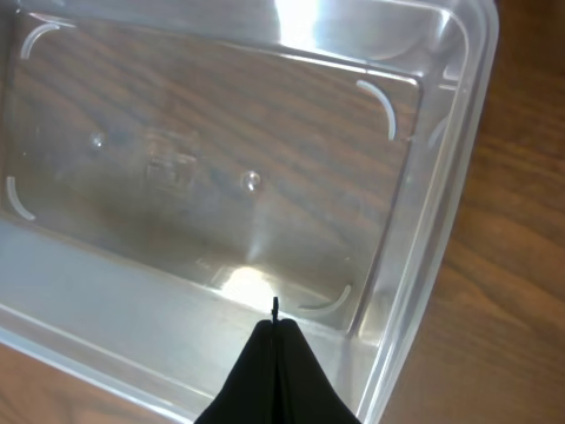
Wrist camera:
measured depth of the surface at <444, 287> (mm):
221
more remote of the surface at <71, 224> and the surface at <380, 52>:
surface at <71, 224>
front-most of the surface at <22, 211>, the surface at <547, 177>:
surface at <547, 177>
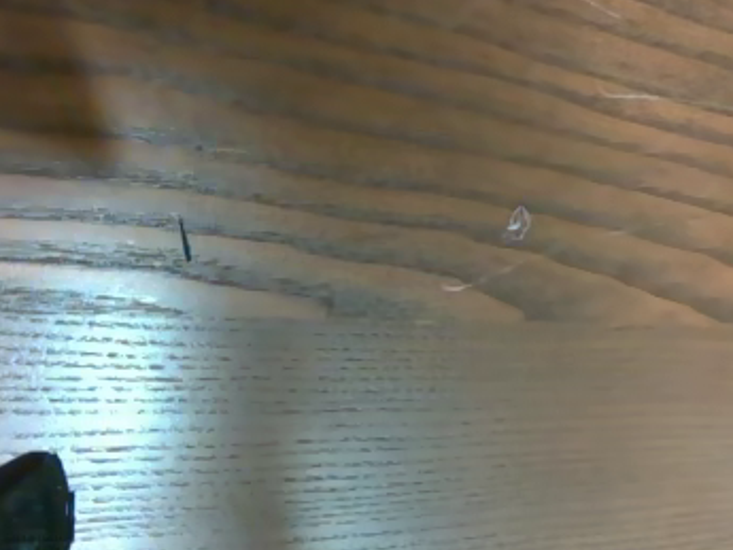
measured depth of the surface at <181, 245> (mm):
170
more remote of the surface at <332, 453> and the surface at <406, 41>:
surface at <332, 453>
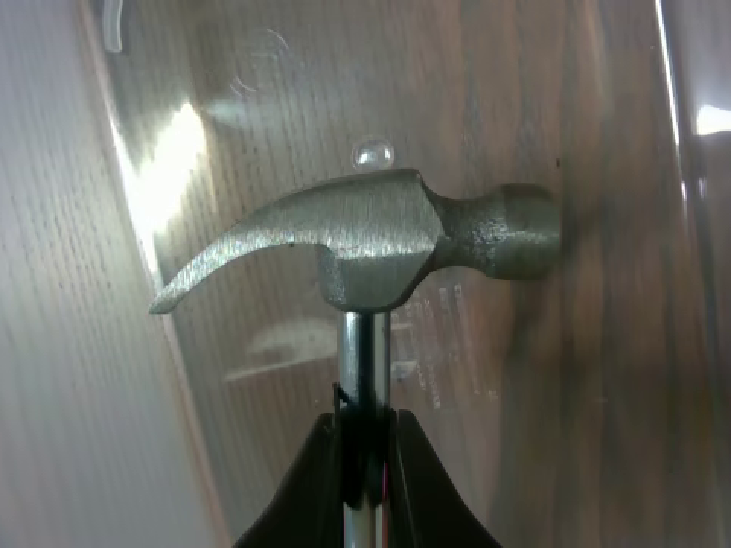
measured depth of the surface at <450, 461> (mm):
159
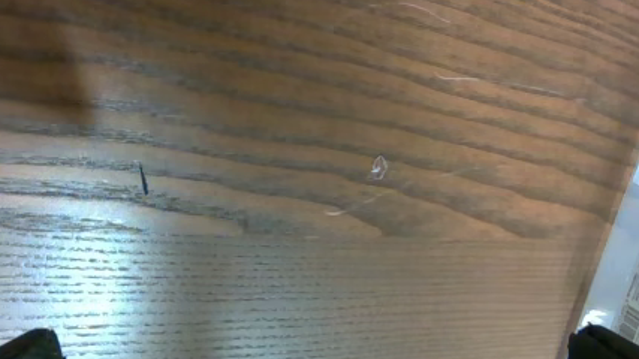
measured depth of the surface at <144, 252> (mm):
173
